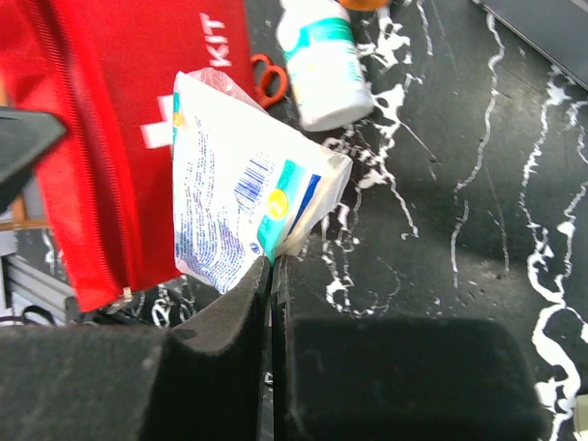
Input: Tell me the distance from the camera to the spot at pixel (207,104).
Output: Around 138 millimeters.
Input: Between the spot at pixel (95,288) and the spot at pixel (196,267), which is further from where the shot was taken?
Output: The spot at pixel (95,288).
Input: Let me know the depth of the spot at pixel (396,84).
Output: Around 237 millimeters.
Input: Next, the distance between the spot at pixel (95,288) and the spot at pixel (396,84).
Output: Around 218 millimeters.
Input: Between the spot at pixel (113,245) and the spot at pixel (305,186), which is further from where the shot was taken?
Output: The spot at pixel (113,245).
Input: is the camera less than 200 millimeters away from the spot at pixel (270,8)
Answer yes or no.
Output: No.
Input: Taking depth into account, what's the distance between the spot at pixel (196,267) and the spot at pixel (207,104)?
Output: Around 79 millimeters.
